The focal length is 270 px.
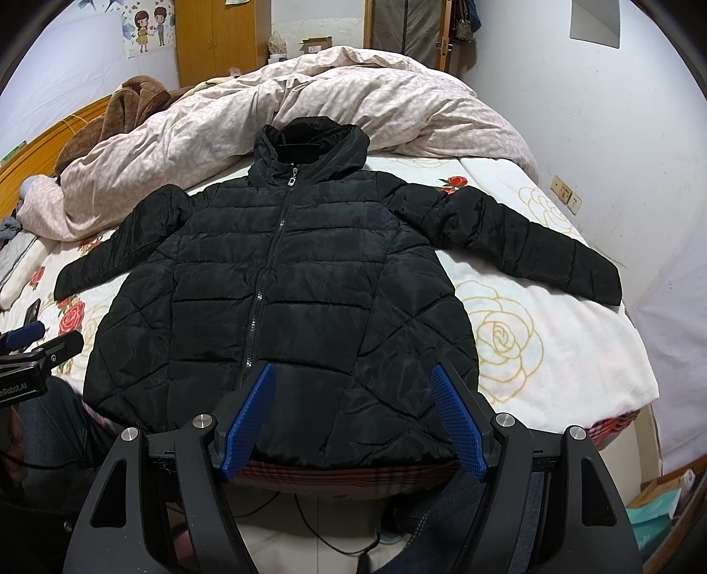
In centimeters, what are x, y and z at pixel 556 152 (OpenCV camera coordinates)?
(109.9, -77.3, 99.8)

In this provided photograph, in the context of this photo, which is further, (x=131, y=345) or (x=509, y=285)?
(x=509, y=285)

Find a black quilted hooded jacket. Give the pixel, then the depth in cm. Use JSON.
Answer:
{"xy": [283, 283], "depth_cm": 34.1}

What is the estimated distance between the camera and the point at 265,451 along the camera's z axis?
0.715 ft

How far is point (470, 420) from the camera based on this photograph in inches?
2.98

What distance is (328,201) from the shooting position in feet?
1.557

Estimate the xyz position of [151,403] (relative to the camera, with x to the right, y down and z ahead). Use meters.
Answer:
(-0.232, 0.124, 0.232)

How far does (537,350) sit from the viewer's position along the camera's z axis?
29.8 centimetres

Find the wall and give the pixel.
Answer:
(596,133)

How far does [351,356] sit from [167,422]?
22.7 centimetres

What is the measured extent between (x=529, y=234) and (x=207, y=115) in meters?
0.781

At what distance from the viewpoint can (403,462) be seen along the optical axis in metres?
0.211

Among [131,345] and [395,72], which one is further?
[395,72]

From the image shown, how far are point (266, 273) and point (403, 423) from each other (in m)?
0.254

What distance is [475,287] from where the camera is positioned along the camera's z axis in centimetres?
37.4

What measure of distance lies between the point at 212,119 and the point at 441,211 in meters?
0.603

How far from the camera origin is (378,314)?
0.318 m

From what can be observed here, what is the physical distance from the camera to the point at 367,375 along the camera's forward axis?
0.281 metres

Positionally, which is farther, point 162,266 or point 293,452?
point 162,266
